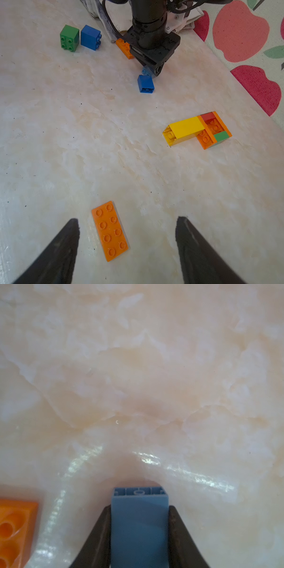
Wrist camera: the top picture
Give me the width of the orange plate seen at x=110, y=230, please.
Around 3.3cm across.

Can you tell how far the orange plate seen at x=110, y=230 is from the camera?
It's about 22.5cm away.

